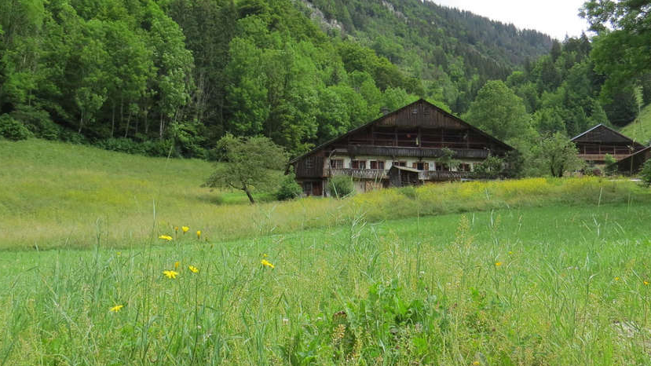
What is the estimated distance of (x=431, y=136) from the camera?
4319cm

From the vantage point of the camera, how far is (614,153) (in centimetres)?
5660

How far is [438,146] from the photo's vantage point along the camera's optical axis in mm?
42463

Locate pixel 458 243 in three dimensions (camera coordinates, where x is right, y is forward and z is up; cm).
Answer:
(143, 397, -64)

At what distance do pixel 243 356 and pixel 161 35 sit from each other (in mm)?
71876

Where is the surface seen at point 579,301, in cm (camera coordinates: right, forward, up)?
(186, 266, -87)

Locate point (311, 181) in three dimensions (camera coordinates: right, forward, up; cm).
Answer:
(-145, 4454, 13)

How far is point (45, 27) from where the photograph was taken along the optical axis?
56.2 m

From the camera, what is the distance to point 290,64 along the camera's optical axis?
7140cm

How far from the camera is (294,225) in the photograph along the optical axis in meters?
14.4

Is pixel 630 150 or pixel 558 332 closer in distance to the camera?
pixel 558 332

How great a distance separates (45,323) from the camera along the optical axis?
2.60 meters

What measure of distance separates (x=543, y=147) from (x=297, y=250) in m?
35.2

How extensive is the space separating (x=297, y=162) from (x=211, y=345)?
136 feet

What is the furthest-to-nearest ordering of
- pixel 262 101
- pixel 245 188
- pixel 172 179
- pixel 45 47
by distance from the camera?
1. pixel 262 101
2. pixel 45 47
3. pixel 172 179
4. pixel 245 188

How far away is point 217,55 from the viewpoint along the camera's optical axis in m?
70.7

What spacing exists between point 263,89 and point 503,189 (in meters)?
51.3

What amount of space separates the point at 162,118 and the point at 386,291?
62.0m

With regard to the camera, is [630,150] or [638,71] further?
[630,150]

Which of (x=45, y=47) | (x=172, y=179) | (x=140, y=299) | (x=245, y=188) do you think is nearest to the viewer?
(x=140, y=299)

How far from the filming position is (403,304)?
2.57 meters

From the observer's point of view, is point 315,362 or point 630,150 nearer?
point 315,362

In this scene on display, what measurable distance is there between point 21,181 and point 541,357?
128 feet
